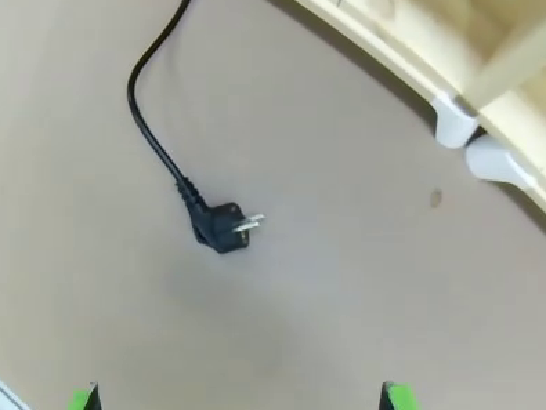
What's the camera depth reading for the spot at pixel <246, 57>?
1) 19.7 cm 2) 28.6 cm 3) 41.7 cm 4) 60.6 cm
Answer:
3
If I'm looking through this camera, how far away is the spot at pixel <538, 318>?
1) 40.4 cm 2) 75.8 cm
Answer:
1
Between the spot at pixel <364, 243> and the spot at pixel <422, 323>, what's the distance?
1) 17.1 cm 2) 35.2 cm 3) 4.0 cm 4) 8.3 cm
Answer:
4
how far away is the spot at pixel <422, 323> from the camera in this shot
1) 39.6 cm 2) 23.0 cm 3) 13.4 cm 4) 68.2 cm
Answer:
1
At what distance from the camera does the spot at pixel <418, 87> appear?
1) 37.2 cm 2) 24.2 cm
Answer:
1
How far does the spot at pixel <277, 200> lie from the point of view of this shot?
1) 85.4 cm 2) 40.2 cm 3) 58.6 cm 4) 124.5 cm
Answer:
2
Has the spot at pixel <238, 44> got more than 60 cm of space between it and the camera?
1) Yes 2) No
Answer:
2
